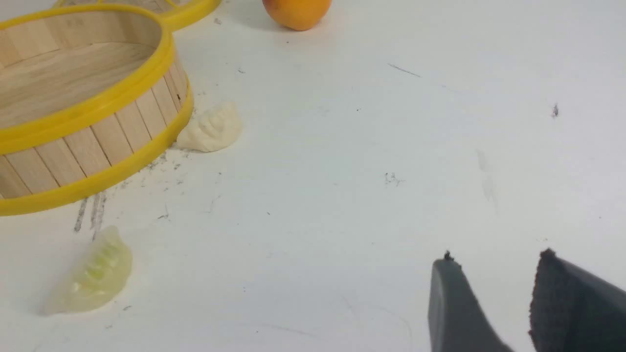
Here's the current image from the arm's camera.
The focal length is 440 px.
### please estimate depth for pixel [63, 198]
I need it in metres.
About 0.329 m

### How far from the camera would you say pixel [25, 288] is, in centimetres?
About 27.9 cm

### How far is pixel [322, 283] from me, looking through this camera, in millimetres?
About 263 mm

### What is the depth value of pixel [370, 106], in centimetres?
About 39.2 cm

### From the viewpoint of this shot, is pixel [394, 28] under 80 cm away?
Yes

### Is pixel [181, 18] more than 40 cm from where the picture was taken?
Yes

